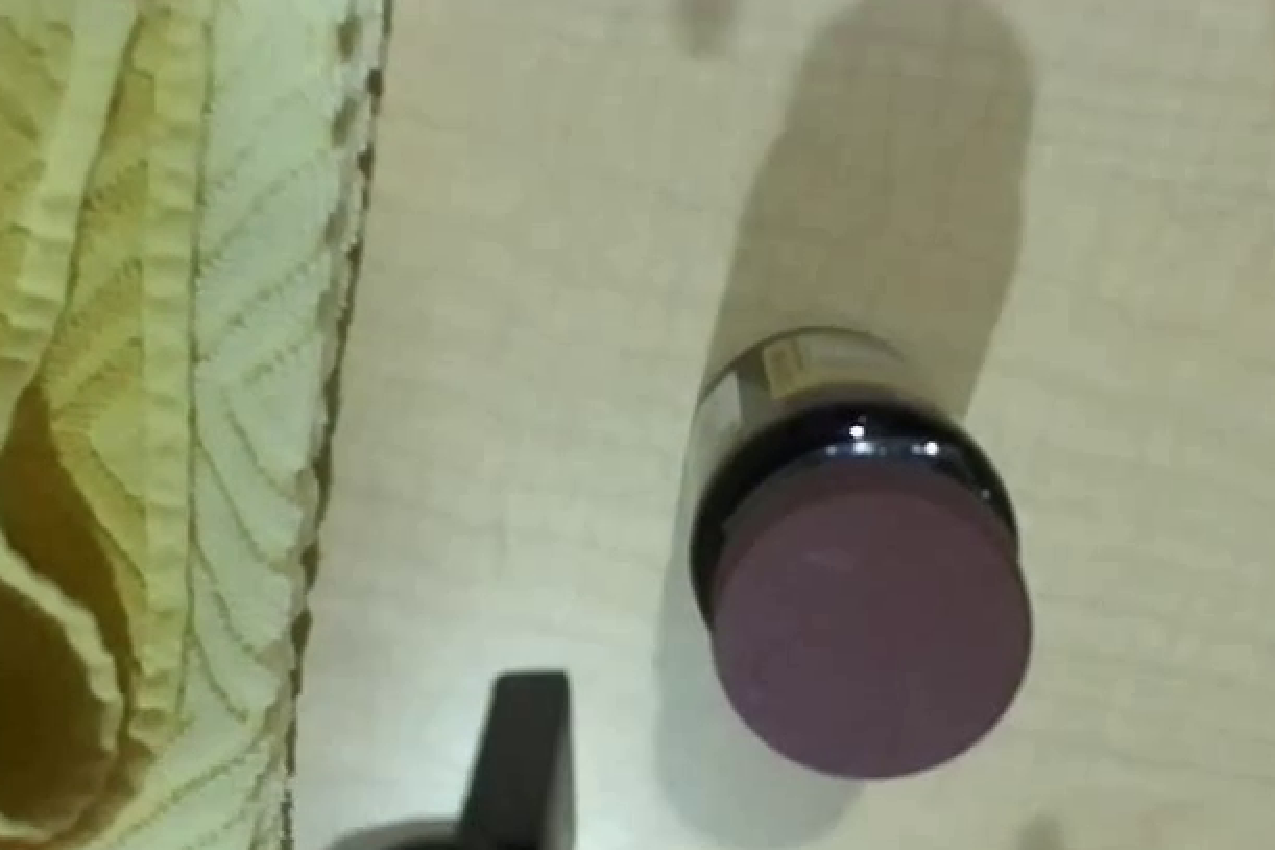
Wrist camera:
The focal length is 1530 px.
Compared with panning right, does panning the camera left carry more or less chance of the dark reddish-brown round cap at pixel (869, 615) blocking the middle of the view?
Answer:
Less.
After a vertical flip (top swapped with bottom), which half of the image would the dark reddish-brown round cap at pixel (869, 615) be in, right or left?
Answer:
Right.
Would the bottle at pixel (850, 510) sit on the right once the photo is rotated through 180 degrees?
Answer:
No.
